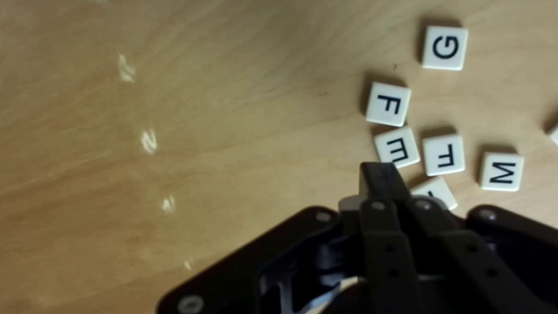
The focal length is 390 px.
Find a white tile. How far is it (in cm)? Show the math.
Location: (389, 98)
Edge pixels: (368, 101), (408, 108)
Size in the image = √((408 − 368)² + (108 − 101)²) = 41 px
Real size ≈ 1.9 cm
Depth = focal length × real size / size in the image = 390 × 1.9 / 41 = 18.1 cm
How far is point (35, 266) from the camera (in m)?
0.223
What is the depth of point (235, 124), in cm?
19.7
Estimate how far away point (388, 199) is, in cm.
13.3
